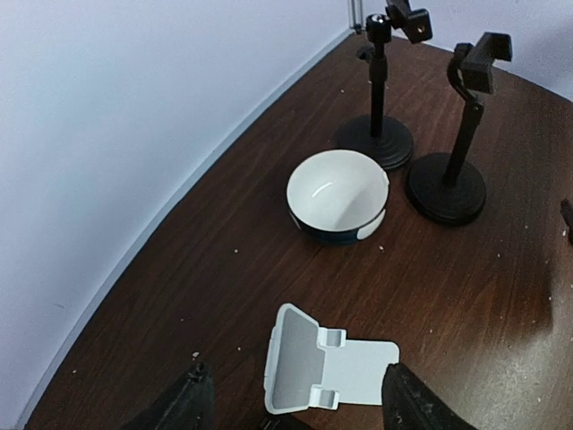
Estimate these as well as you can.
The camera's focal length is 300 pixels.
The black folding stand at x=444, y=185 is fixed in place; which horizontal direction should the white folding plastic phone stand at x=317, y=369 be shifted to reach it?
Right.

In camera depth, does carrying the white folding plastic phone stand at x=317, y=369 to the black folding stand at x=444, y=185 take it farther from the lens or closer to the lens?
Farther.

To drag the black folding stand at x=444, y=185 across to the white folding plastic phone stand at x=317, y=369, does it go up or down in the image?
Down.

